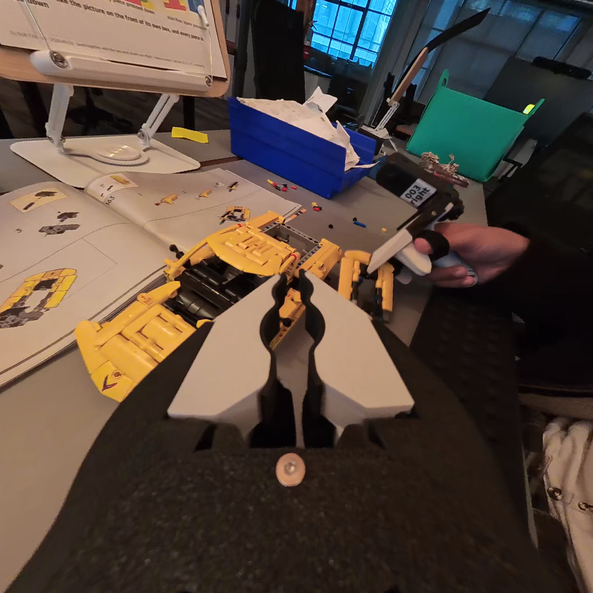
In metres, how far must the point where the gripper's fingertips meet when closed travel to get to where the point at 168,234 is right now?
0.208

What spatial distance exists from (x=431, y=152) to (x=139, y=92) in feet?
11.630

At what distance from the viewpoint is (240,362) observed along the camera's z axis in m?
0.078

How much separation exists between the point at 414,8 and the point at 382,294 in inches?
290.87

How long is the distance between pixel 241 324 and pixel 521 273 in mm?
349

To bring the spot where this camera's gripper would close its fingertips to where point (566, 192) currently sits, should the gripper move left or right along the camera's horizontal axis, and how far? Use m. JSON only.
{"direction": "right", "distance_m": 0.997}

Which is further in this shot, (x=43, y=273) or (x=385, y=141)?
(x=385, y=141)

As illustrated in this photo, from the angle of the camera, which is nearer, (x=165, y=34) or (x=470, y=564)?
(x=470, y=564)

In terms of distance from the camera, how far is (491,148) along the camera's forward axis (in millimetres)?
1060

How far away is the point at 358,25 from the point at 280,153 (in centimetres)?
688.7

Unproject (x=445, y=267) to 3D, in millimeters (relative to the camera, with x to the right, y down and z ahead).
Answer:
(189, -36, 314)

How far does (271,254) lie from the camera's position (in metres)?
0.221

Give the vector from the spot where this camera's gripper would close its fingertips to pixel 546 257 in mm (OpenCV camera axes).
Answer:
(280, -30, 126)

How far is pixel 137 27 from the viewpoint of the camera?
30.1cm

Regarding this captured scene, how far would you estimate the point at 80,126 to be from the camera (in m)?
1.896

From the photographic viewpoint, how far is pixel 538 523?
0.183 metres

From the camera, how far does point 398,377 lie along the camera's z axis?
7.3 cm

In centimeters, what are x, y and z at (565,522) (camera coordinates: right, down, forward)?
(19.6, 16.4, 18.1)

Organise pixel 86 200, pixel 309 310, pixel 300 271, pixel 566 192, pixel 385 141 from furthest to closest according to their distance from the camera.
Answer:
pixel 385 141
pixel 566 192
pixel 86 200
pixel 300 271
pixel 309 310

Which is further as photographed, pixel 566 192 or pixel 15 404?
pixel 566 192

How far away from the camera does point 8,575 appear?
11.2 centimetres

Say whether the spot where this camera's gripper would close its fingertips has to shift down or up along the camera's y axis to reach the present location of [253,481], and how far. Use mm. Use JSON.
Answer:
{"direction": "down", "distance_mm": 50}

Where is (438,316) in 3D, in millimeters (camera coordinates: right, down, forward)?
(174, 24, 305)

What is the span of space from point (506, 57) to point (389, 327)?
7310mm

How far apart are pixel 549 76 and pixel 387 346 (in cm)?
699.2

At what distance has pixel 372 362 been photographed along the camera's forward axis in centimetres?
7.8

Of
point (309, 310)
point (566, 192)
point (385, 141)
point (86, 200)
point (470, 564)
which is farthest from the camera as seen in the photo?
point (385, 141)
